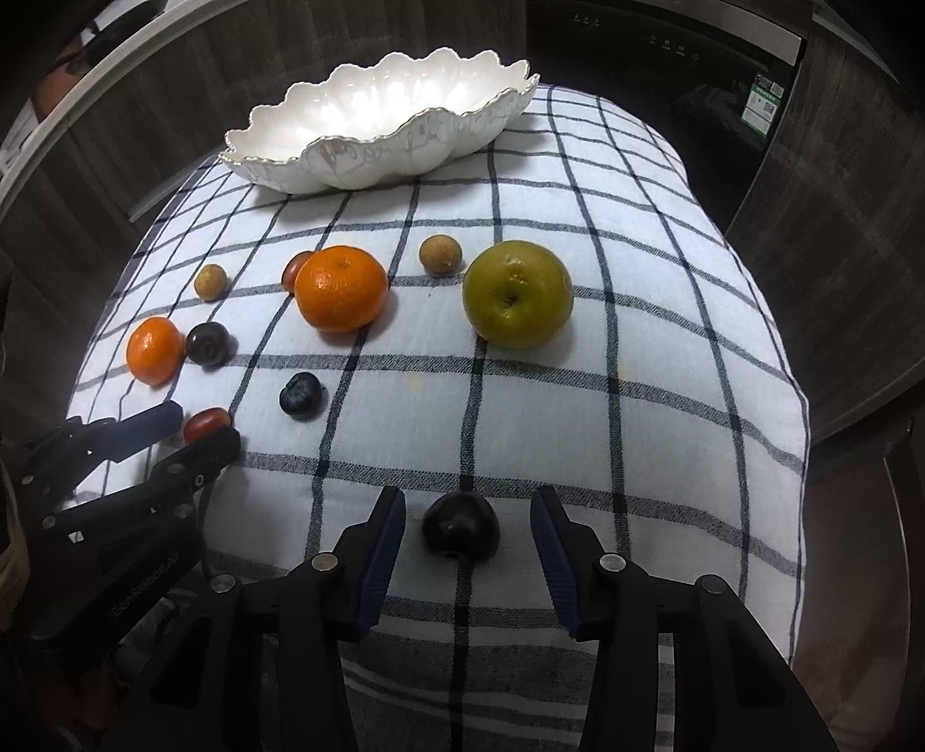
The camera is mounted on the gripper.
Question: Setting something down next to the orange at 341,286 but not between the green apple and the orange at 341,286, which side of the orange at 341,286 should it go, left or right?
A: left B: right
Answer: A

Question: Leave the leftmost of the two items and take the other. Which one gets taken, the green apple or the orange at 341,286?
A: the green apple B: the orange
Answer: A

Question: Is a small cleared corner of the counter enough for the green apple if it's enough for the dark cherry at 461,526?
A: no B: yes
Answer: A

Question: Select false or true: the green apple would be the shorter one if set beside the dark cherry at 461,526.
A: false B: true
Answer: A

